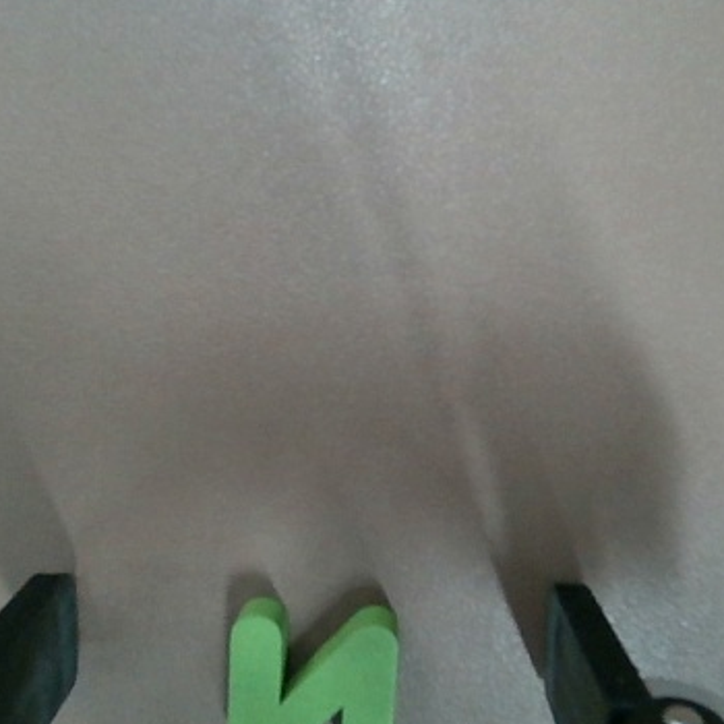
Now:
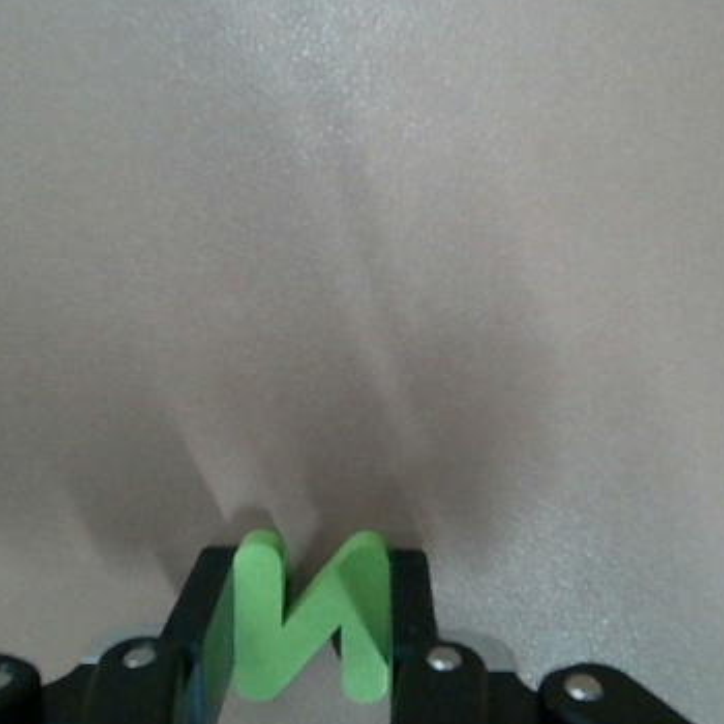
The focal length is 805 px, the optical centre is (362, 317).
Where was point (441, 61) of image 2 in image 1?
[531, 89]
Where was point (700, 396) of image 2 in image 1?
out of view
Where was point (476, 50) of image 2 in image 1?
[570, 77]
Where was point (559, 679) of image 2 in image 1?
on the gripper
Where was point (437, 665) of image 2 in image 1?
on the gripper
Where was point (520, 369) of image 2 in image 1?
[612, 423]
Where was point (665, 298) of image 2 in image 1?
out of view
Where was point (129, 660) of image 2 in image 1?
on the gripper
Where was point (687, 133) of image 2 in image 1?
out of view
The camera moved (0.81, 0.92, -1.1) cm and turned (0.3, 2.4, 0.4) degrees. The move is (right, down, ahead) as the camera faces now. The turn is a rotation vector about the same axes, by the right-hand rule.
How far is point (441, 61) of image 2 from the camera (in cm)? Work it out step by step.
In image 1: (531, 89)
Lens distortion: small
With the camera's turn undone = (531, 89) rotated by (-0.3, -2.4, -0.4) degrees = (494, 94)
Shift in x = 494 - 441 = 53 px
Pixels from centre = 494 - 362 = 132 px
Depth = (focal length · move right - pixels from centre · move ahead) / shift = (805 · 0.81 - 132 · (-1.1)) / 53 = (652.05 - (-145.2)) / 53 = 797.25 / 53 = 15.0 cm
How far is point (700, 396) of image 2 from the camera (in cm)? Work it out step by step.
In image 1: out of view, so can't triangulate
Depth by eye ≈ 15.4 cm
